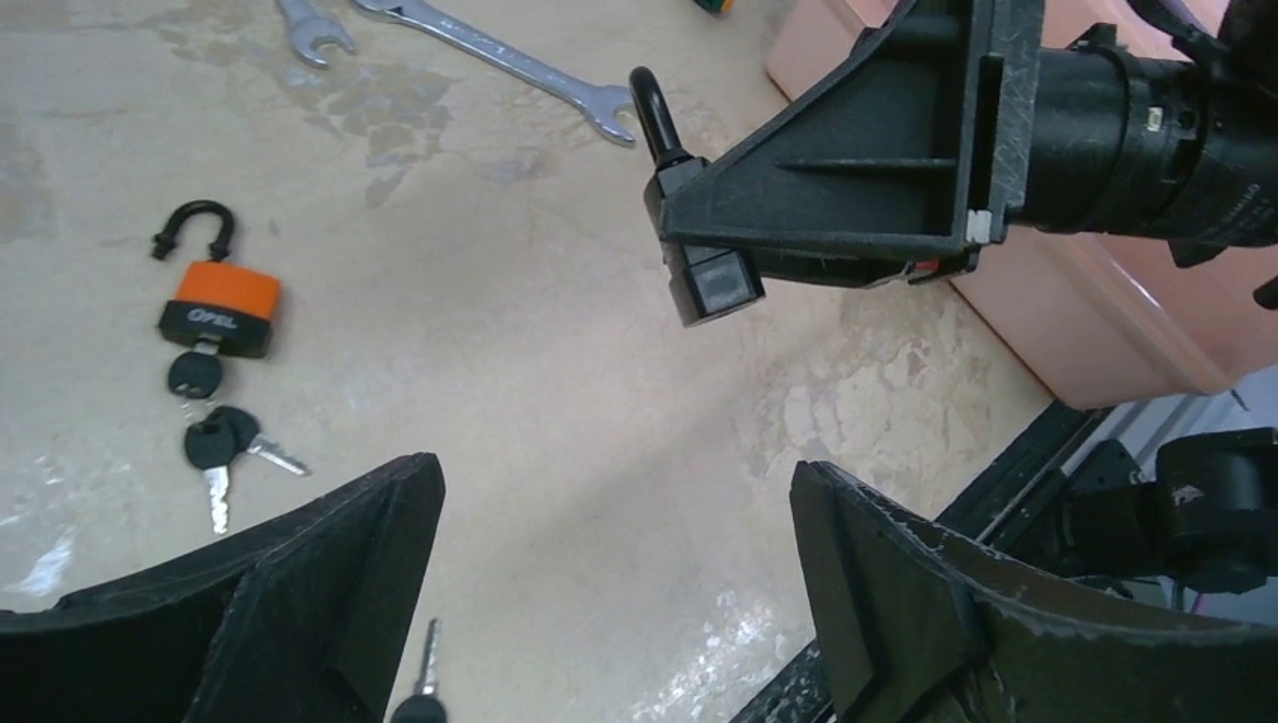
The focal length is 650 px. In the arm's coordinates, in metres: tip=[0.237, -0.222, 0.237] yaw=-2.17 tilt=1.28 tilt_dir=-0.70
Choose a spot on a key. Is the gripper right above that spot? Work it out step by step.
Key: pixel (255, 443)
Spot straight below the gripper: (493, 574)
Offset right in the image: about -0.125 m
Offset up in the image: about 0.057 m
Image right, in the arm's axes = (cos(yaw), sin(yaw)) = (cos(-2.17), sin(-2.17)) = (-0.564, -0.826)
Image up, in the arm's axes = (-sin(yaw), cos(yaw)) = (0.826, -0.564)
Move = offset right * image right + offset up * image up = -0.125 * (-0.564, -0.826) + 0.057 * (0.826, -0.564) = (0.118, 0.071) m
Target = tip + move = (0.237, -0.222) + (0.118, 0.071) = (0.355, -0.151) m
Distance to move = sqrt(0.118^2 + 0.071^2) = 0.138 m
Lined up (within 0.02 m)? 0.138 >= 0.02, so no
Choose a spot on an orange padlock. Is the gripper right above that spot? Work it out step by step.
Orange padlock: pixel (219, 312)
Spot straight below the gripper: (493, 574)
Offset right in the image: about -0.148 m
Offset up in the image: about 0.114 m
Image right, in the arm's axes = (cos(yaw), sin(yaw)) = (cos(-2.17), sin(-2.17)) = (-0.564, -0.826)
Image up, in the arm's axes = (-sin(yaw), cos(yaw)) = (0.826, -0.564)
Move = offset right * image right + offset up * image up = -0.148 * (-0.564, -0.826) + 0.114 * (0.826, -0.564) = (0.178, 0.058) m
Target = tip + move = (0.237, -0.222) + (0.178, 0.058) = (0.415, -0.164) m
Distance to move = sqrt(0.178^2 + 0.058^2) = 0.187 m
Lined up (within 0.02 m)? 0.187 >= 0.02, so no
